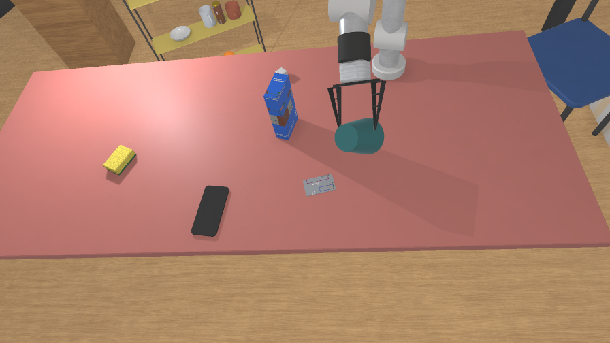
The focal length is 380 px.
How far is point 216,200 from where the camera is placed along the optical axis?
3.529 feet

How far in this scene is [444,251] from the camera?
1774 mm

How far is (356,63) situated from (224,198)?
1.735 ft

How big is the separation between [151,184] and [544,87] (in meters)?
1.23

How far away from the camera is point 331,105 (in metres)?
1.22

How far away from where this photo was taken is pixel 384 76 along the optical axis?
1229 millimetres

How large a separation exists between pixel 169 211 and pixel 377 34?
80.4cm

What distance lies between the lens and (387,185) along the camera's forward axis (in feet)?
3.42

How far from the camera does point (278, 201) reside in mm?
1057

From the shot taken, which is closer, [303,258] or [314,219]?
[314,219]

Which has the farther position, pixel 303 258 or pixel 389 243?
pixel 303 258

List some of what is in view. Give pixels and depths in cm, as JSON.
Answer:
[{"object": "box", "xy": [281, 105], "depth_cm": 104.5}, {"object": "phone", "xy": [210, 211], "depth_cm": 105.9}, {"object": "sponge", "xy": [119, 160], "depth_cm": 117.3}, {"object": "card", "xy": [318, 184], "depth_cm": 106.9}]

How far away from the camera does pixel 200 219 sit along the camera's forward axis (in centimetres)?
105.0

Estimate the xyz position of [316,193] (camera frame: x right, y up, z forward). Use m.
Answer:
(0.033, -0.062, 1.055)

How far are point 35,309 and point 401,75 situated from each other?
2.05 meters

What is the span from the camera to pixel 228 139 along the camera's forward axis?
47.19 inches

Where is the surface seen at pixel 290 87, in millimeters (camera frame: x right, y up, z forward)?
(-42, 242, 1082)

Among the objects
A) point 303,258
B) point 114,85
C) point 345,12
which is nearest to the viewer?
point 345,12
